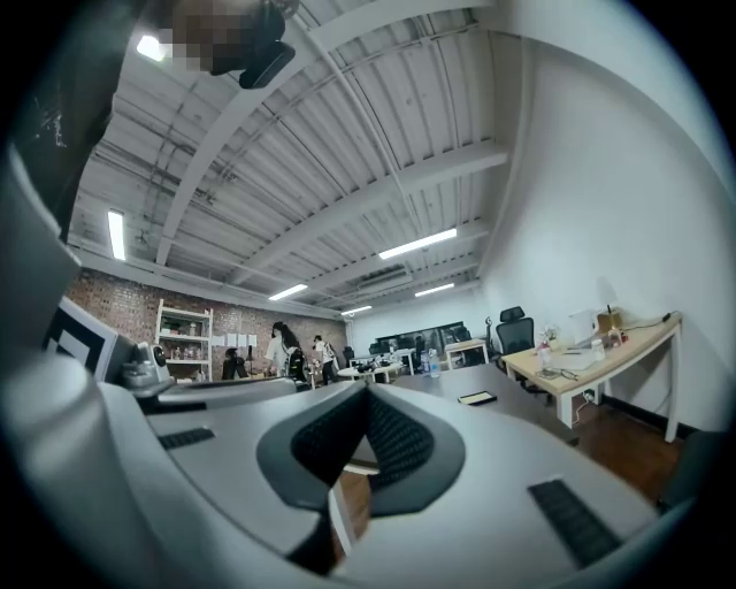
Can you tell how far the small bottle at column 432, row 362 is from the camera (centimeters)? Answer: About 127.5 cm from the camera.
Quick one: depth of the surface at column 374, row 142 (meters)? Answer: That's 1.537 m.
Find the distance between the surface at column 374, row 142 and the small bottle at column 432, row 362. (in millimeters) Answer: The distance is about 2250 mm.
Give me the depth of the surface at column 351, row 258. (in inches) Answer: 151.3 in or so.
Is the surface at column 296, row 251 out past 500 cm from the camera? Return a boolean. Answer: false
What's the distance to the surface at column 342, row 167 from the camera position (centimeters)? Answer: Maybe 179.0 cm.
